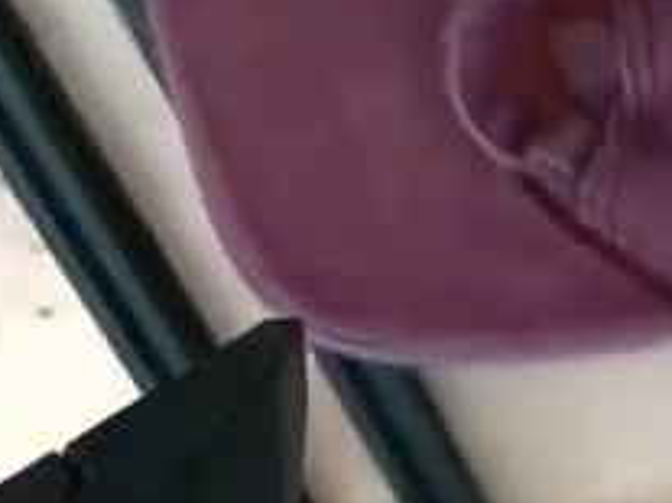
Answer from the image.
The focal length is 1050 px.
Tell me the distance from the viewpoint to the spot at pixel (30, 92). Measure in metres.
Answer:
0.302 m
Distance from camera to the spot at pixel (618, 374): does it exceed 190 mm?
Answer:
Yes
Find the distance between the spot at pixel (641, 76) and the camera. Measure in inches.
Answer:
9.9 in
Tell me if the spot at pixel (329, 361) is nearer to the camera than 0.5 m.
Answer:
Yes
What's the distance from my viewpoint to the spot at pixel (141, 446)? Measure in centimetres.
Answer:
7.9 cm
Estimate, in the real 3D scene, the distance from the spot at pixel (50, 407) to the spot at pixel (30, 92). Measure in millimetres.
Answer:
118 mm
